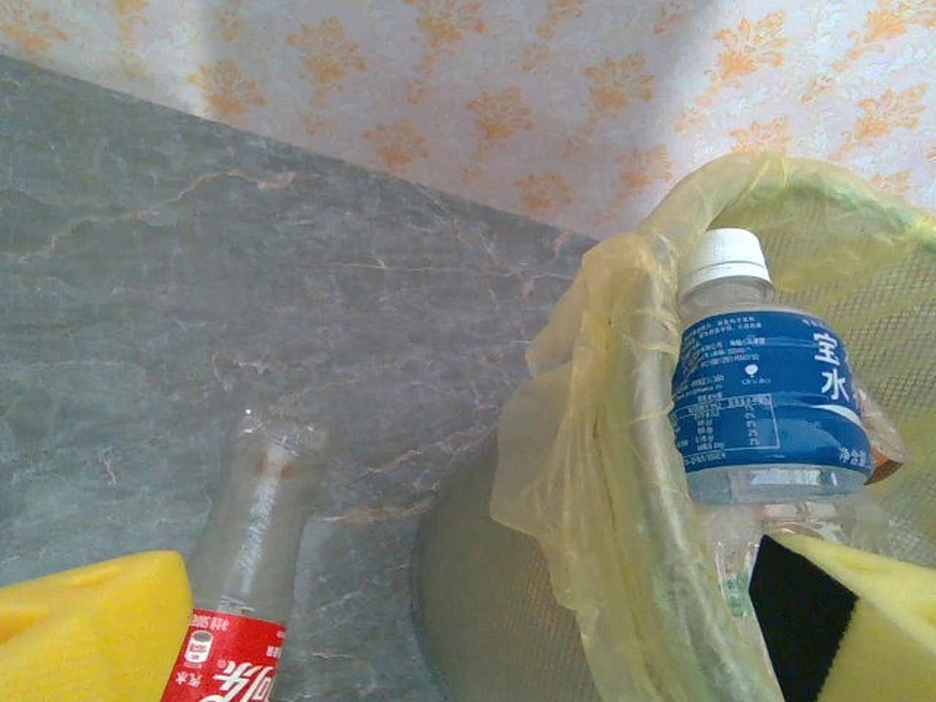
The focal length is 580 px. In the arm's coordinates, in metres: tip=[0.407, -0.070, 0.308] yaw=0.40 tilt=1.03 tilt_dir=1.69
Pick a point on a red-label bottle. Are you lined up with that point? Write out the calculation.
Red-label bottle: at (242, 587)
Where the gripper would land, going straight down: (276, 643)
Offset right in the image ≈ -0.020 m
Offset up in the image ≈ 0.026 m
Image right, in the arm's axes = (cos(yaw), sin(yaw)) = (cos(0.40), sin(0.40)) = (0.921, 0.389)
Image up, in the arm's axes = (-sin(yaw), cos(yaw)) = (-0.389, 0.921)
Move = offset right × image right + offset up × image up = -0.020 × (0.921, 0.389) + 0.026 × (-0.389, 0.921) = (-0.029, 0.016) m
Goal = tip + move = (0.407, -0.070) + (-0.029, 0.016) = (0.378, -0.054) m
Length of the move = √((-0.029)² + 0.016²) = 0.033 m
Lined up (within 0.02 m)? 0.033 ≥ 0.02, so no
